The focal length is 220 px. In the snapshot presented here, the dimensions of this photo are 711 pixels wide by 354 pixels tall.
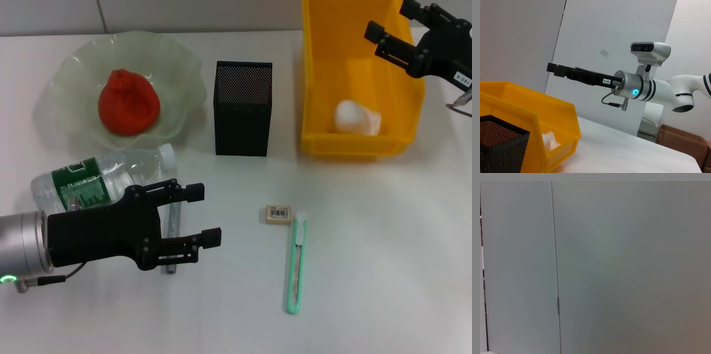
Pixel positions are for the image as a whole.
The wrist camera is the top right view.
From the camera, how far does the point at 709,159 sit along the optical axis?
2283 mm

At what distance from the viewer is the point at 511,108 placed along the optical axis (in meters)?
0.36

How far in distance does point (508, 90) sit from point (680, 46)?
2.56m

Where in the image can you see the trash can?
(534,115)

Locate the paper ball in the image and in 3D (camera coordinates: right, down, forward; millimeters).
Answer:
(550,139), at (-90, 111, 467)

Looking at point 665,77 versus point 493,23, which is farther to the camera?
point 665,77

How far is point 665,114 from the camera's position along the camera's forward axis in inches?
110.25

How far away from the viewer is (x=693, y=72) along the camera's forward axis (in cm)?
269.1

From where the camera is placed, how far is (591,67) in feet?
2.84

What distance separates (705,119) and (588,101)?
233.9cm

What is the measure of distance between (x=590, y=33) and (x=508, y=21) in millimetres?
342

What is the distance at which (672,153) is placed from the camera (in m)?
0.72

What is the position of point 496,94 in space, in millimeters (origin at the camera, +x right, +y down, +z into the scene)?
(-219, 17, 501)

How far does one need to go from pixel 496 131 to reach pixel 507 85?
0.23 m

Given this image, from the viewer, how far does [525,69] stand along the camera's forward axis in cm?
73.1

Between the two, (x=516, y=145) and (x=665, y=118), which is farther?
(x=665, y=118)

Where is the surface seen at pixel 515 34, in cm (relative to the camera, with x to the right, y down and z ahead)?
(-22.1, -15.3, 63.7)

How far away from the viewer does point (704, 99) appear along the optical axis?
2710 mm

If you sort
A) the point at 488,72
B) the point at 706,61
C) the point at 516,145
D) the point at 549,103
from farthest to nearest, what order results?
the point at 706,61 → the point at 488,72 → the point at 549,103 → the point at 516,145
